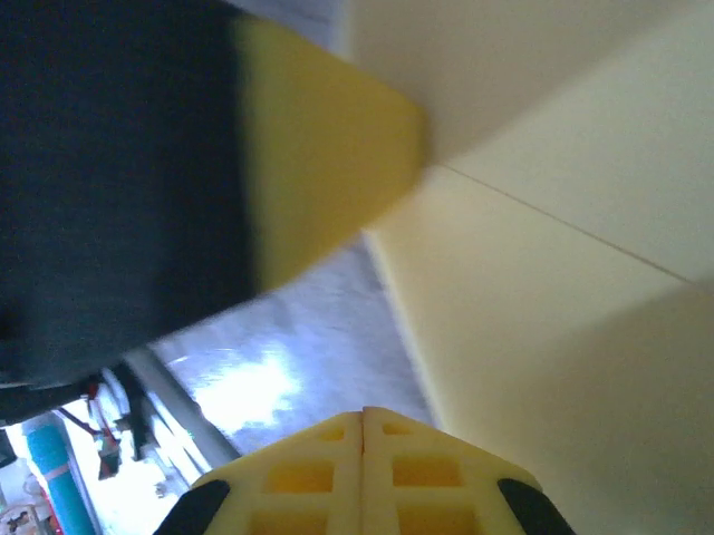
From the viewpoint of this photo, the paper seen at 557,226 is 69 millimeters away.
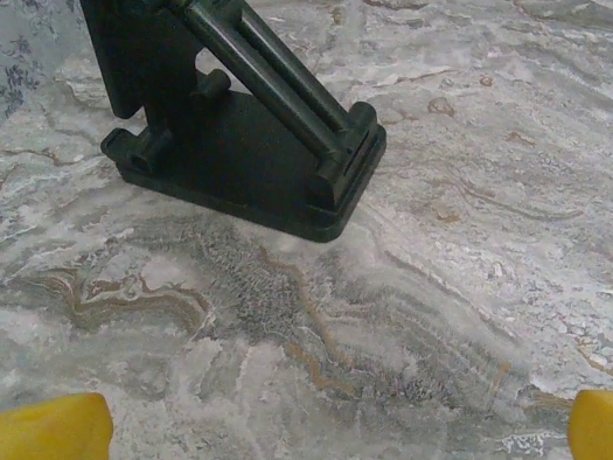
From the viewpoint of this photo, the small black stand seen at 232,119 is 228 millimeters away.
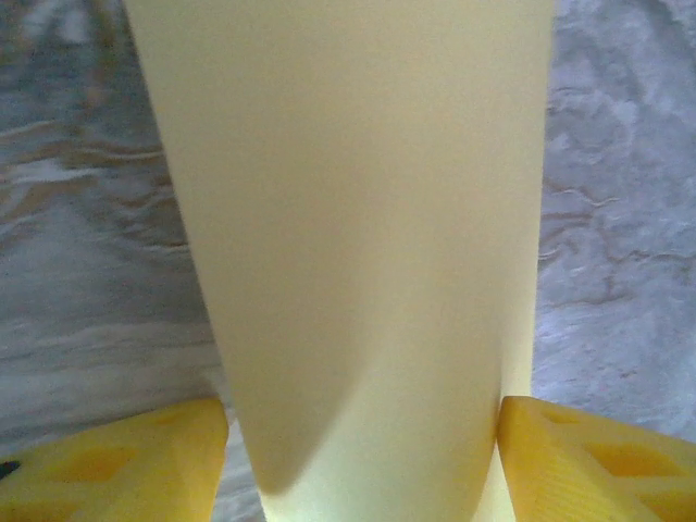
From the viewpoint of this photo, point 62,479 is 64 millimeters away.
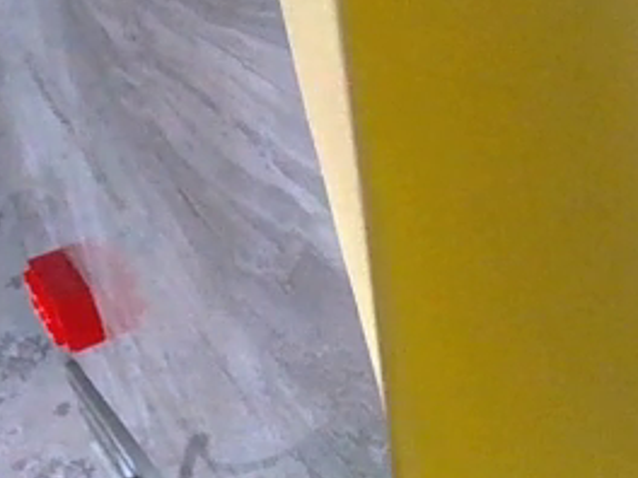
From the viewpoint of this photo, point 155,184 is 279 millimeters away.
